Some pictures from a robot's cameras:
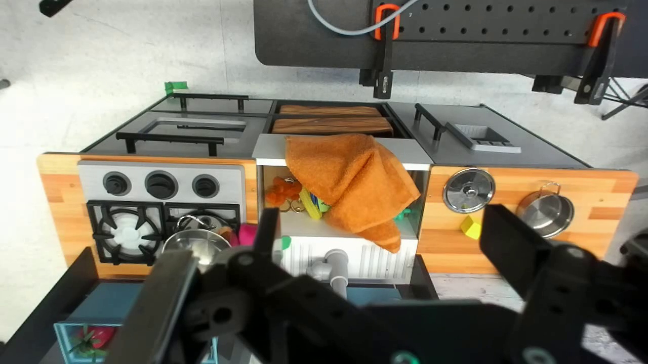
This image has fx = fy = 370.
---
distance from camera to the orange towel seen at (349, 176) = 682 mm
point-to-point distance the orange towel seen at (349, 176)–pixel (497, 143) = 424 mm
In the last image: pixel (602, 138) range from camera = 1358 mm
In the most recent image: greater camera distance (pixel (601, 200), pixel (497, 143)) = pixel (497, 143)
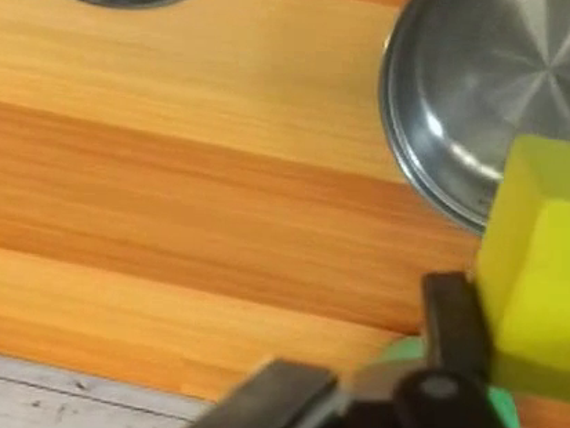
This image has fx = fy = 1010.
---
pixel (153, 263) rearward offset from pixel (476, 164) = 73 mm
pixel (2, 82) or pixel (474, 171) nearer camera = pixel (474, 171)
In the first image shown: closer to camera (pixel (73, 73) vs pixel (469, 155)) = pixel (469, 155)
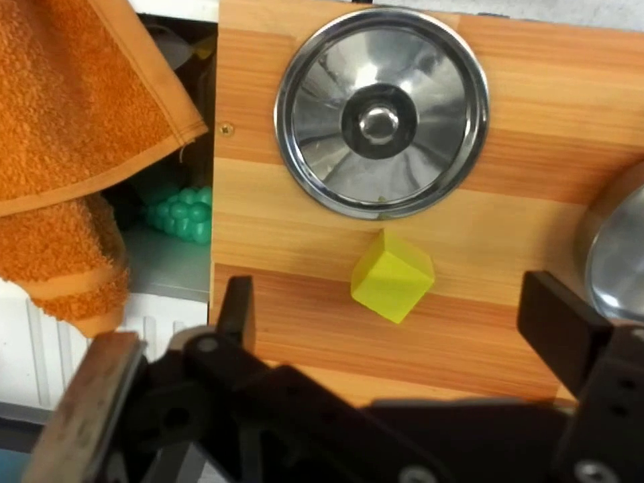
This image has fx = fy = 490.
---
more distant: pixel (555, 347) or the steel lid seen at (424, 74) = the steel lid seen at (424, 74)
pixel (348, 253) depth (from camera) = 266 mm
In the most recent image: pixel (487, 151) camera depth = 237 mm
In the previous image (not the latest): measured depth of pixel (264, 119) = 356 mm
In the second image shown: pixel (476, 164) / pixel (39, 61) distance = 159 mm
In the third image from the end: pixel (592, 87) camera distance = 480 mm
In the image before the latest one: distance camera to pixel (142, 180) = 381 mm
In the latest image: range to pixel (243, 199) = 260 mm
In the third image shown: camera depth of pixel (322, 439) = 76 mm
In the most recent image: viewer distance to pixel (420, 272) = 236 mm
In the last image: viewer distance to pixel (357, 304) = 278 mm
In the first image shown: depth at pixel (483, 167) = 729 mm
